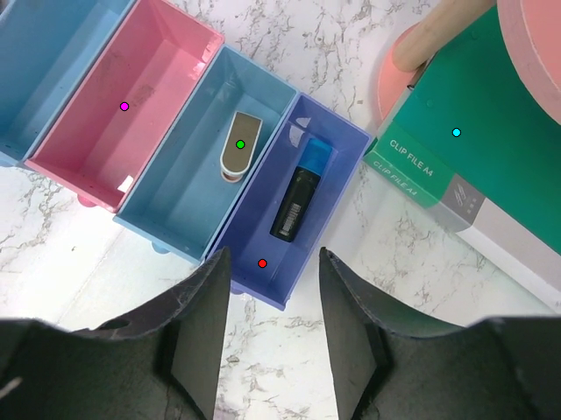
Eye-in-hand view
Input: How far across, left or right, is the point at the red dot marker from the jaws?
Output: 1.4cm left
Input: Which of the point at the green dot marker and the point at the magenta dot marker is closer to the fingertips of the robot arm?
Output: the point at the green dot marker
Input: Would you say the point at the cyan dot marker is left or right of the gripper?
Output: right
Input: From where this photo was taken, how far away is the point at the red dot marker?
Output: 34.6cm
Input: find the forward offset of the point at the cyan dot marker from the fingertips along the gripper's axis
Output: 19.5cm
